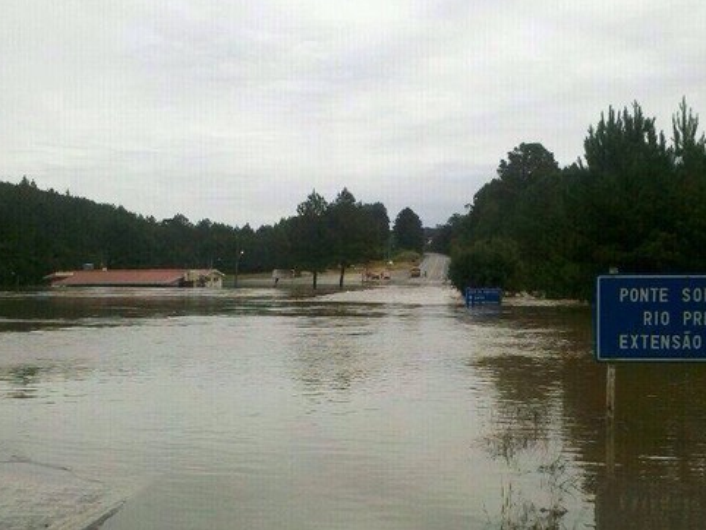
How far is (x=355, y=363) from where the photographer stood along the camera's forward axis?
21.9m

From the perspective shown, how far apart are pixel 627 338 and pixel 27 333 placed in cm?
2592

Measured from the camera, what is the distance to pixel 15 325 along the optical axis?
38.0m

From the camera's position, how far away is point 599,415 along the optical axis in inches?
545

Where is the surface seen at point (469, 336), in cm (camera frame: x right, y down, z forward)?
(385, 235, 3158)

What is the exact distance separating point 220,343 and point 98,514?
66.6 ft

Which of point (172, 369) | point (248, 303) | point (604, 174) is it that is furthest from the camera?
point (248, 303)

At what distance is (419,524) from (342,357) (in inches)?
616

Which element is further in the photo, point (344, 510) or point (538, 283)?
point (538, 283)

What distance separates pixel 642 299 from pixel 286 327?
25385 millimetres

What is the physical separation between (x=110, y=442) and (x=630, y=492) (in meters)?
6.24

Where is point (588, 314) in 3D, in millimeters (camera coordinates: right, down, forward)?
(12374, 2582, 50079)

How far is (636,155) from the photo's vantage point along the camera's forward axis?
3418 cm

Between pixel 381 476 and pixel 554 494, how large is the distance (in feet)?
6.04

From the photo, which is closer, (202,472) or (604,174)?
(202,472)

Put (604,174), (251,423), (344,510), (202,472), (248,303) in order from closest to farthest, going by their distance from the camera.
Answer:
1. (344,510)
2. (202,472)
3. (251,423)
4. (604,174)
5. (248,303)

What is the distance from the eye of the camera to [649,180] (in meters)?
33.2

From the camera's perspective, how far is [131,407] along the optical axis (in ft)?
48.4

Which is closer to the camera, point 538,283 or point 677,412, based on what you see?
point 677,412

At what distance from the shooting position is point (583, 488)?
353 inches

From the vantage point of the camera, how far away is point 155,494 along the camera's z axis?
29.4ft

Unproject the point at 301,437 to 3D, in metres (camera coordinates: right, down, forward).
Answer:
(-0.65, 2.17, 12.08)

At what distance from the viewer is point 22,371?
796 inches
